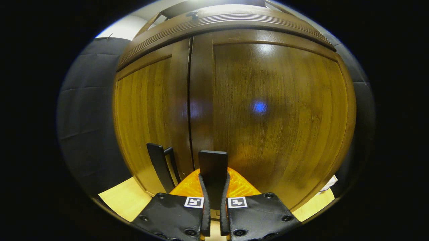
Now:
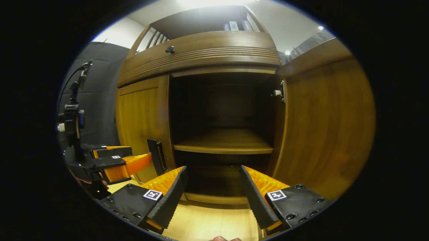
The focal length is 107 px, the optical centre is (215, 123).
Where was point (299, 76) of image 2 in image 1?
moved
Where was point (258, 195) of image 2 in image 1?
on the gripper
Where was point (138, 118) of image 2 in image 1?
[138, 107]
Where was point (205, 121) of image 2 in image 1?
hidden
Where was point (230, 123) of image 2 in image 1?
hidden
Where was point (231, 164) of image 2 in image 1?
hidden
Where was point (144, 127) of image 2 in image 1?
[145, 121]
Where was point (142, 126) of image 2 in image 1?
[143, 119]
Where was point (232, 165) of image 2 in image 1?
hidden
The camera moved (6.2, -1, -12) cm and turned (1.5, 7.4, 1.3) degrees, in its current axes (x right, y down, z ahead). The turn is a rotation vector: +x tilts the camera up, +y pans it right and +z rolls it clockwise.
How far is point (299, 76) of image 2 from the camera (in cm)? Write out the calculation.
Same point in image 1: it moved, so can't triangulate
Estimated depth ≈ 12.3 cm
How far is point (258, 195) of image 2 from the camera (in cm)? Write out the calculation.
Same point in image 1: it moves with the camera, so can't triangulate
Estimated depth ≈ 6.8 cm
